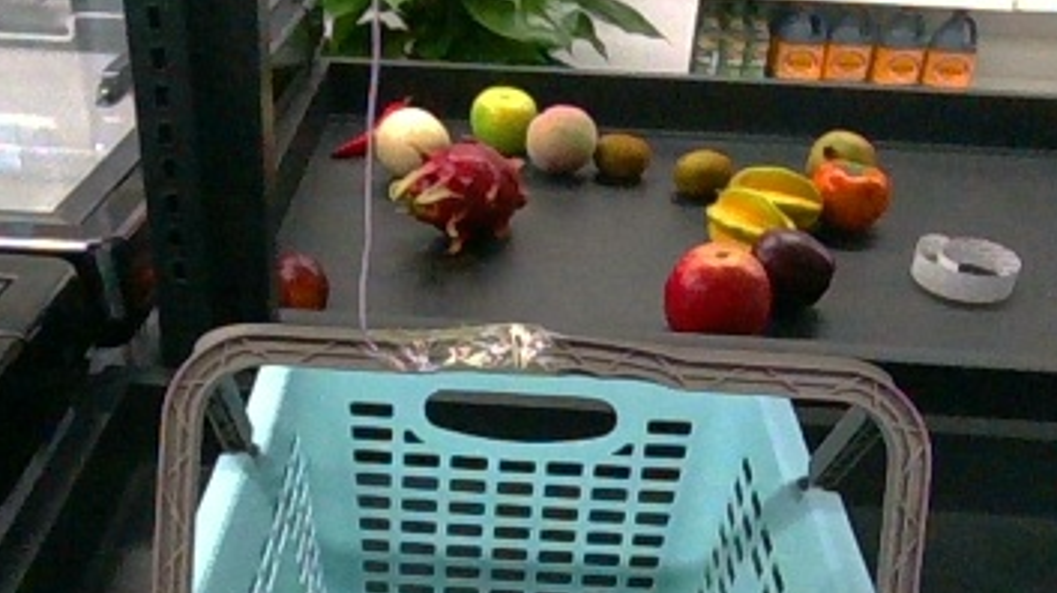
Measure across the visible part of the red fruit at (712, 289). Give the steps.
Actual size ≈ 9.5 cm
Opposite edges: (666, 289), (771, 289)
Size in pixels = 771 - 666 = 105 px
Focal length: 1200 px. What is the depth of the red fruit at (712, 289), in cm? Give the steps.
Distance from the camera = focal length · actual size / size in pixels = 1200 · 9.5 / 105 = 108.6 cm
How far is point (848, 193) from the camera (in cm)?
133.5
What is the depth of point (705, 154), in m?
1.435
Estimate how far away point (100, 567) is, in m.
0.818
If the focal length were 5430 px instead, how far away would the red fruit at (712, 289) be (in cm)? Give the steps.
Distance from the camera = focal length · actual size / size in pixels = 5430 · 9.5 / 105 = 491.3 cm
